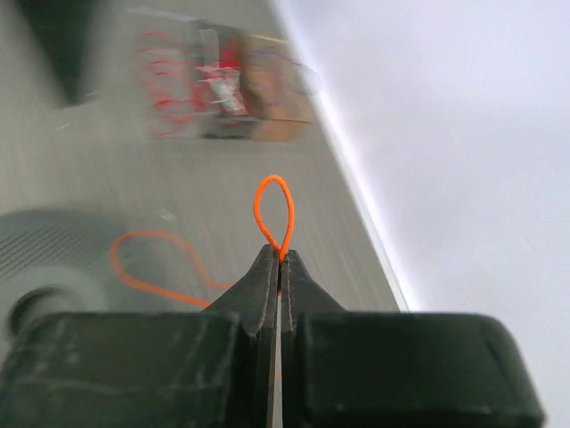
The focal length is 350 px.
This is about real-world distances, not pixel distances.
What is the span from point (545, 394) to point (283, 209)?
1.452 feet

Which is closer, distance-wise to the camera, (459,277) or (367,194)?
(459,277)

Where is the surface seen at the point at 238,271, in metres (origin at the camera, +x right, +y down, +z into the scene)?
(-0.065, 0.078, 0.470)

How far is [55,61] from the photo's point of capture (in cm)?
17.4

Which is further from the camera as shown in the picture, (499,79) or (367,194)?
(367,194)

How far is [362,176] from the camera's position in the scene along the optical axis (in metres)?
0.648

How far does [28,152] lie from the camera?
0.390 metres

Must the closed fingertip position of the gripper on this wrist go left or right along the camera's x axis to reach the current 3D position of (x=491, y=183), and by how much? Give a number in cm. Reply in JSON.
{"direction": "right", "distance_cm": 28.3}

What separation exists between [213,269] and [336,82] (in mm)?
423

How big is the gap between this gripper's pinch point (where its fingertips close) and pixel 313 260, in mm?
394

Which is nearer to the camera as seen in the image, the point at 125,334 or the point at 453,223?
the point at 125,334

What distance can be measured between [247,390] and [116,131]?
46.8cm

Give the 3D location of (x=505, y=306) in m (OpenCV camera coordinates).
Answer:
(0.310, 0.131, 0.489)

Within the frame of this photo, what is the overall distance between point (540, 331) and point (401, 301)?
20.0cm

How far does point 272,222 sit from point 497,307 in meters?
0.348

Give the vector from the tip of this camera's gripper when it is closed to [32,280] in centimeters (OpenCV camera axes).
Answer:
(-21.7, 4.0, 14.9)

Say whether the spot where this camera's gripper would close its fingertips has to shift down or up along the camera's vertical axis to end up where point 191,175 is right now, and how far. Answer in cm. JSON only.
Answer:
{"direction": "up", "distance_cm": 7.1}

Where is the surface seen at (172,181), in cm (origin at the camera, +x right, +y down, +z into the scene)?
(-15.2, -4.3, 46.6)

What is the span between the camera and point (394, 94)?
1.848 ft

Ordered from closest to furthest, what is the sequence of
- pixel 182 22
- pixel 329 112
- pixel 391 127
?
pixel 182 22
pixel 391 127
pixel 329 112

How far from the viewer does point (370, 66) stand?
588 millimetres

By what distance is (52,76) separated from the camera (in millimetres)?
178

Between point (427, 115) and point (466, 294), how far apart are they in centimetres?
28.0

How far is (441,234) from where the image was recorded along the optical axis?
546 millimetres

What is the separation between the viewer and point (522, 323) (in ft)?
1.561

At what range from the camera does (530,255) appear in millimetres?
452

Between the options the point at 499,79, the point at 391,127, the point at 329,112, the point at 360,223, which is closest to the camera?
the point at 499,79
